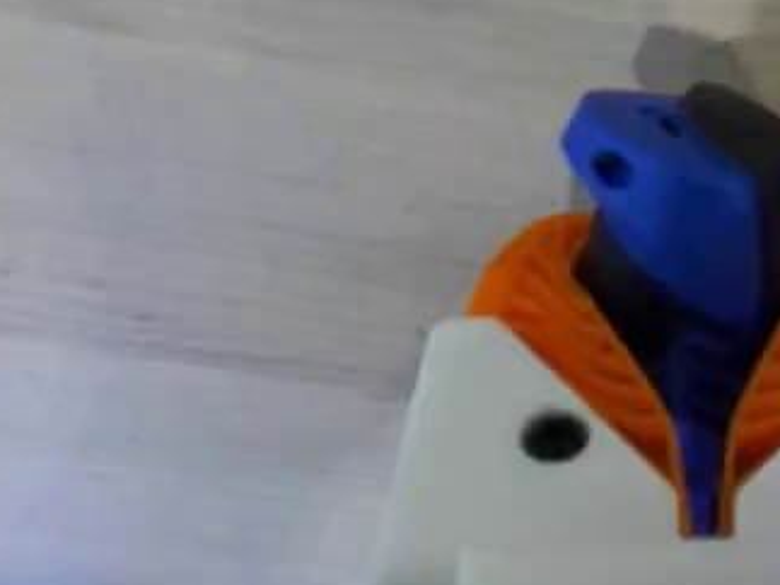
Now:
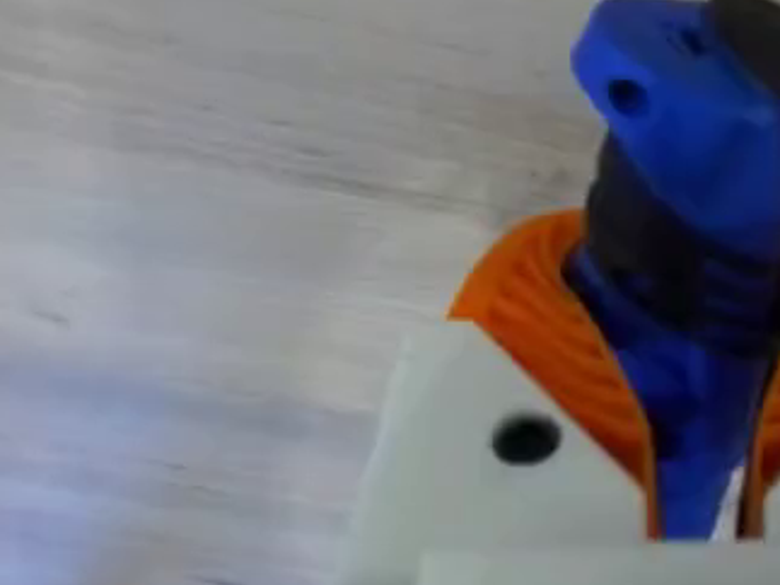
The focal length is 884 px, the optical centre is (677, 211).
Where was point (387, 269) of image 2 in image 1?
[260, 454]
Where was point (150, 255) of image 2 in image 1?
out of view
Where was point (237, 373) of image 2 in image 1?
[102, 578]
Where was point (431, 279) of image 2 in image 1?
[315, 463]
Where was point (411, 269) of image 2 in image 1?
[290, 453]
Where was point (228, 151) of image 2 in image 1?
[42, 323]
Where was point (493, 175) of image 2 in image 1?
[374, 337]
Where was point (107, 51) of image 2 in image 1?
out of view
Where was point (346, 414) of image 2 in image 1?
out of view
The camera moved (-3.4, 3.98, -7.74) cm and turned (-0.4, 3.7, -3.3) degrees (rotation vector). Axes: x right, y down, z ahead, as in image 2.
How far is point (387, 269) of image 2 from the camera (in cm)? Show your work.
In image 1: (260, 454)
Lens distortion: small
With the camera's turn undone = (260, 454) rotated by (0.4, -3.7, 3.3) degrees = (175, 429)
Parallax in x = 175 − 387 = -212 px
Pixels from centre = 175 − 677 = -502 px
Depth = (focal length × move right − pixels from centre × move ahead) ÷ parallax = (884 × (-3.4) − (-502) × (-7.74)) ÷ (-212) = (-3005.6 − 3885.48) ÷ (-212) = -6891.08 ÷ (-212) = 32.5 cm
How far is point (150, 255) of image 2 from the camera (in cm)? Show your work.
In image 1: out of view, so can't triangulate
Depth by eye ≈ 32.3 cm
